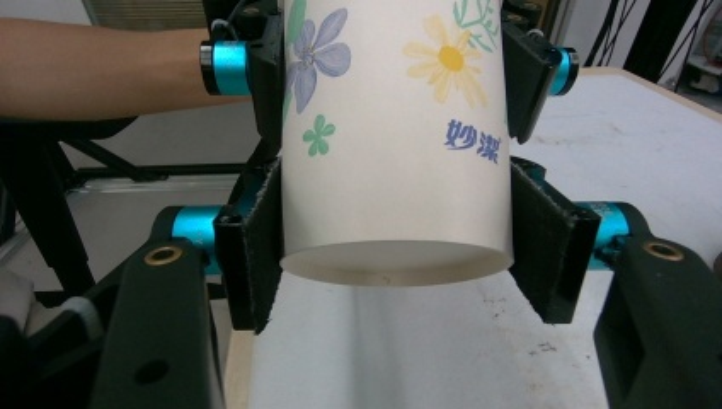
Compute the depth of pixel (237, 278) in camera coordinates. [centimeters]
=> 7.6 cm
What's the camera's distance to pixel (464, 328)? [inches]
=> 8.5 in
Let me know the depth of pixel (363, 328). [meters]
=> 0.217 m
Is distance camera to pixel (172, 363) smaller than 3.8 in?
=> yes
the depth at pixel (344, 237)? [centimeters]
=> 7.6 cm
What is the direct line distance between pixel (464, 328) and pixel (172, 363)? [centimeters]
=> 19.4 cm
